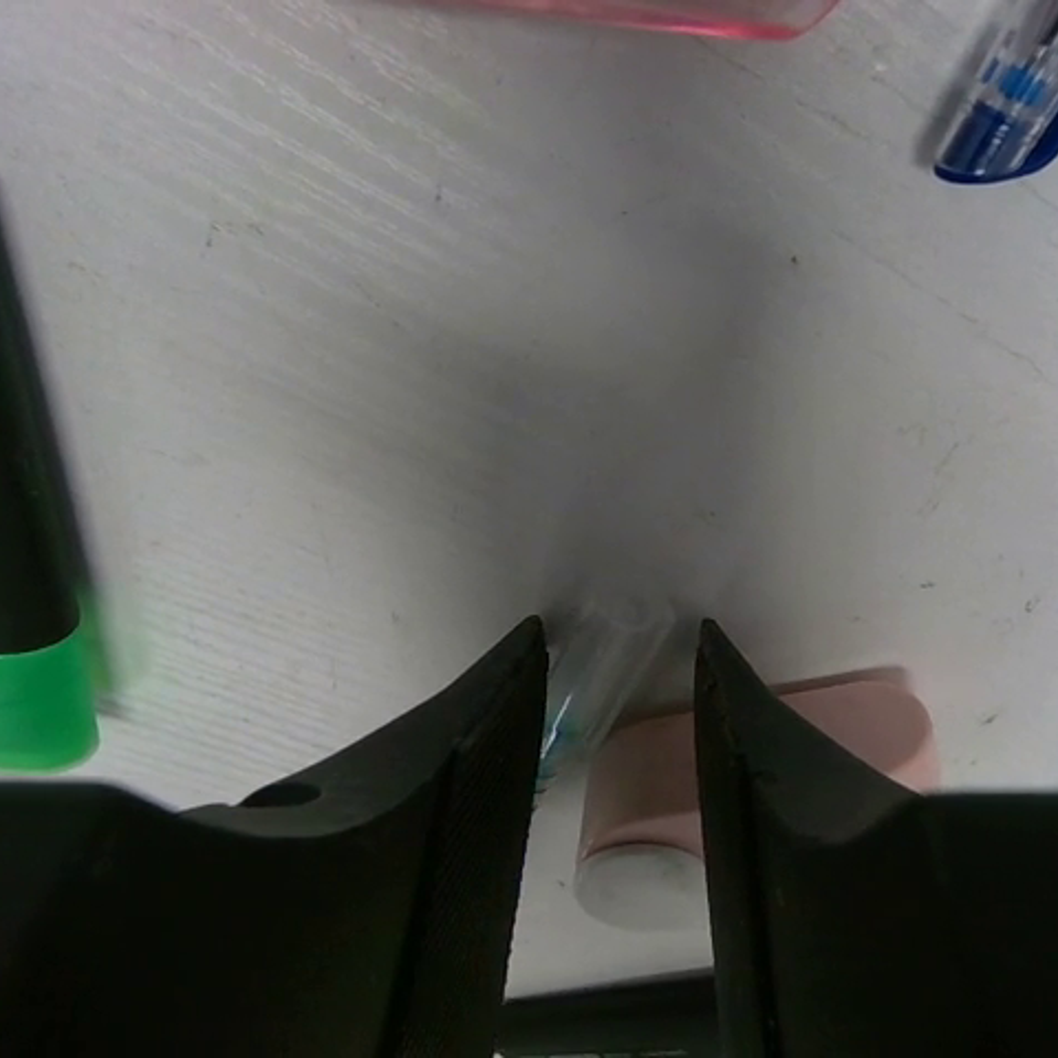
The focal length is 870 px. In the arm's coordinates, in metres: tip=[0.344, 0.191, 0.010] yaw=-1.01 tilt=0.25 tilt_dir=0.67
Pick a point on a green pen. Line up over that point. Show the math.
Green pen: at (596, 666)
Going straight down, the gripper lands at: (618, 637)
Gap right in the picture ≈ -0.003 m
Gap up in the picture ≈ -0.007 m
Picture right, in the arm's axes = (cos(yaw), sin(yaw)) = (cos(-1.01), sin(-1.01)) = (0.532, -0.847)
Picture up, in the arm's axes = (-sin(yaw), cos(yaw)) = (0.847, 0.532)
Move = gap right · picture right + gap up · picture up = -0.003 · (0.532, -0.847) + (-0.007) · (0.847, 0.532) = (-0.008, -0.001) m
New position = tip + move = (0.344, 0.191) + (-0.008, -0.001) = (0.336, 0.190) m
Length of the move = √((-0.008)² + (-0.001)²) = 0.008 m
Lined up to begin with (within 0.02 m)? 0.008 < 0.02, so yes
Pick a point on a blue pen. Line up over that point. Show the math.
Blue pen: at (1041, 89)
Going straight down, the gripper lands at: (618, 637)
Gap right in the picture ≈ 0.048 m
Gap up in the picture ≈ 0.087 m
Picture right, in the arm's axes = (cos(yaw), sin(yaw)) = (cos(-1.01), sin(-1.01)) = (0.532, -0.847)
Picture up, in the arm's axes = (-sin(yaw), cos(yaw)) = (0.847, 0.532)
Move = gap right · picture right + gap up · picture up = 0.048 · (0.532, -0.847) + 0.087 · (0.847, 0.532) = (0.099, 0.006) m
New position = tip + move = (0.344, 0.191) + (0.099, 0.006) = (0.443, 0.197) m
Length of the move = √(0.099² + 0.006²) = 0.099 m
Lined up to begin with (within 0.02 m)? 0.099 ≥ 0.02, so no
